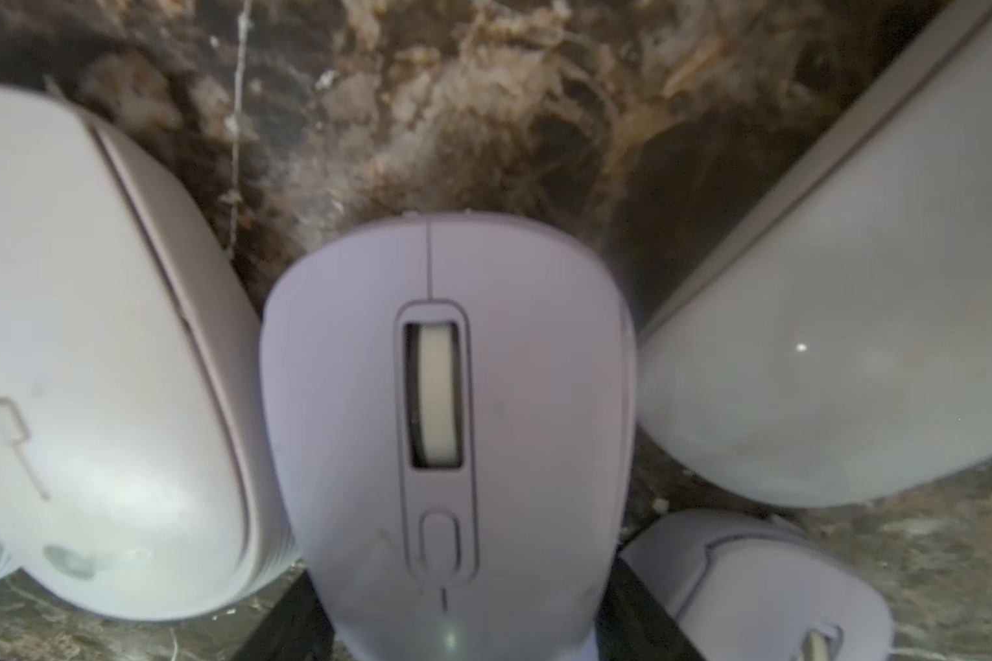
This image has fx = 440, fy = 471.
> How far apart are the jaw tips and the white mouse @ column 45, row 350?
0.084 m
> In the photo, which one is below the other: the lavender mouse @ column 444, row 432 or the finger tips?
the finger tips
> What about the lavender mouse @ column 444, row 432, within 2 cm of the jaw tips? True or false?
false
